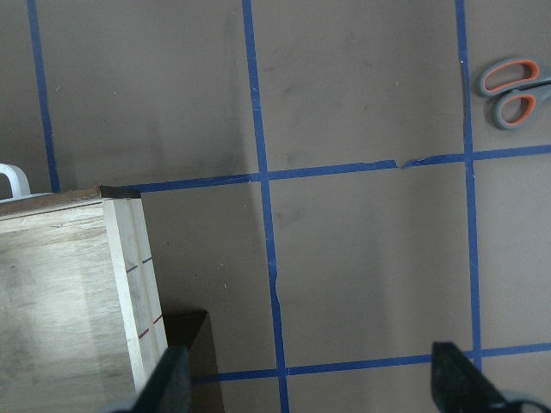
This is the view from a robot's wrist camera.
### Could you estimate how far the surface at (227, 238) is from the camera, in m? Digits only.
0.474

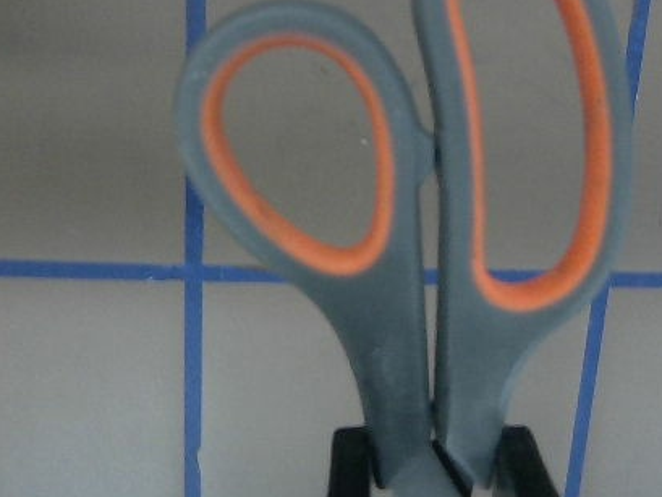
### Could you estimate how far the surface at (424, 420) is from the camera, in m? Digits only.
0.144

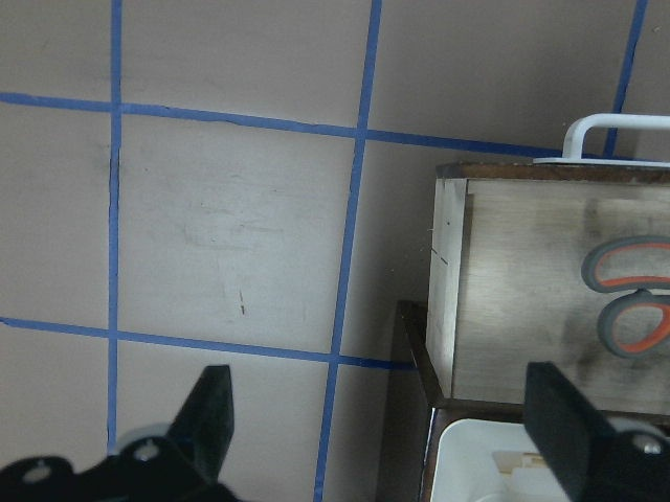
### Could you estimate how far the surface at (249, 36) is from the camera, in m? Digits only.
0.457

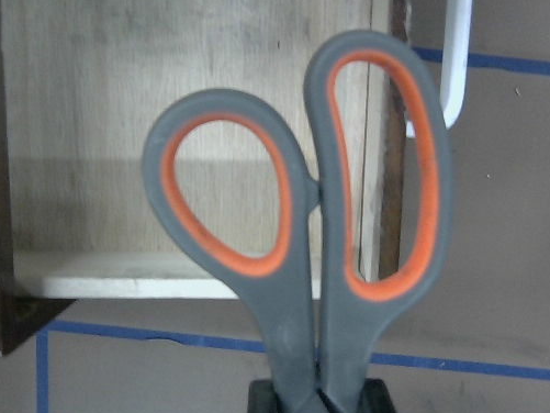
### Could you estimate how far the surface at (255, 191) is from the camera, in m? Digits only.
0.280

